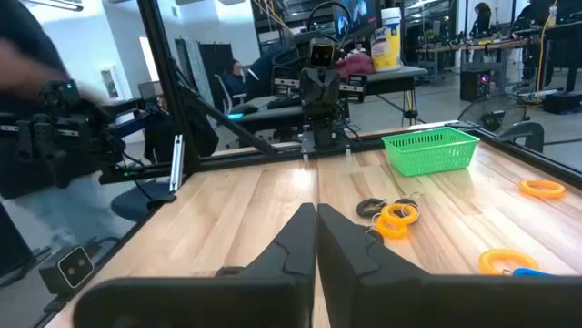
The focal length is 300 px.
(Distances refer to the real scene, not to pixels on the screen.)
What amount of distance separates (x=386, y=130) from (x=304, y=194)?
0.430m

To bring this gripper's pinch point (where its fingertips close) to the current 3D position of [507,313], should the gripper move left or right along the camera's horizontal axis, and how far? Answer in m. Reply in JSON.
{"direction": "right", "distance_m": 0.016}

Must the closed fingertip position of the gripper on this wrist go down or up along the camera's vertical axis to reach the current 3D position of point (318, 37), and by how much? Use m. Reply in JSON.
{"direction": "up", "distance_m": 0.266}

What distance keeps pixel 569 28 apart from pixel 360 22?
158.58 inches

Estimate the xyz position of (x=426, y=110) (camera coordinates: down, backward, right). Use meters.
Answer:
(-0.866, -4.636, 2.176)

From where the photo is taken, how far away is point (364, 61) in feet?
3.607

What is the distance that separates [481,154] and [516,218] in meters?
0.260

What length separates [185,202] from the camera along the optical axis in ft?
2.034

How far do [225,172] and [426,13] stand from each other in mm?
5960

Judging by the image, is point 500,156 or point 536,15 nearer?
point 500,156

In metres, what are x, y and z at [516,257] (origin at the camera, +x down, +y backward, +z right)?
(0.100, -0.320, 0.250)

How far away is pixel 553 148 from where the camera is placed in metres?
2.627

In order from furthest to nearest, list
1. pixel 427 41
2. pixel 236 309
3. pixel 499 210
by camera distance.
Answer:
pixel 427 41
pixel 499 210
pixel 236 309

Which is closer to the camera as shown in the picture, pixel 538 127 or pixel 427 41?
pixel 538 127

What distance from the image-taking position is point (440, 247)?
359mm

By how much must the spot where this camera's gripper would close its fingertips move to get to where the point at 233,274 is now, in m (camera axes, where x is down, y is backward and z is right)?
(0.119, -0.263, -0.080)

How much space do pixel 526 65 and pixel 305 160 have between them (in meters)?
5.141

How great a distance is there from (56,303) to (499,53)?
583.1 centimetres

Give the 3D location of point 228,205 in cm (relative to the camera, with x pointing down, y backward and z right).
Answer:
(7.8, -57.6, -11.6)

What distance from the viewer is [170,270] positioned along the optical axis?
40.5 centimetres

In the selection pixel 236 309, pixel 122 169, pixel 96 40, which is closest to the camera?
pixel 236 309

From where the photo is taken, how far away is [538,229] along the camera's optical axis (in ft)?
1.190

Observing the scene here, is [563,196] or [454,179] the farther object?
[454,179]

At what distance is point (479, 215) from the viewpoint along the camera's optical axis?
411 mm

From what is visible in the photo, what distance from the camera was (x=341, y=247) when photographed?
7.2 centimetres

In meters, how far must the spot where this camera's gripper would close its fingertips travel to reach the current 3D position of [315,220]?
0.021

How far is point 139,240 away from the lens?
49.6 cm
